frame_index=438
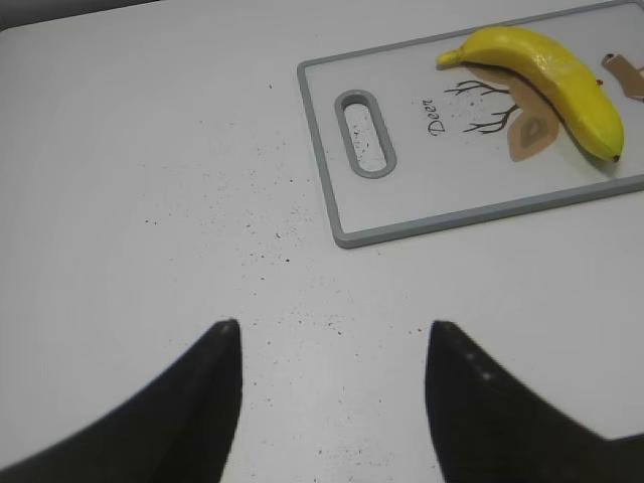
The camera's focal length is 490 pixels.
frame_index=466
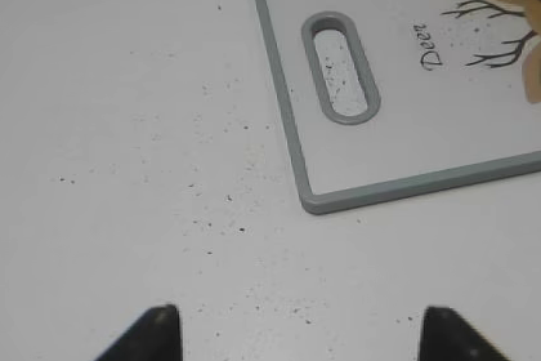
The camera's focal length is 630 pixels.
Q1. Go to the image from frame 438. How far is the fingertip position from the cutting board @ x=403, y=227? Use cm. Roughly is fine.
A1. 27 centimeters.

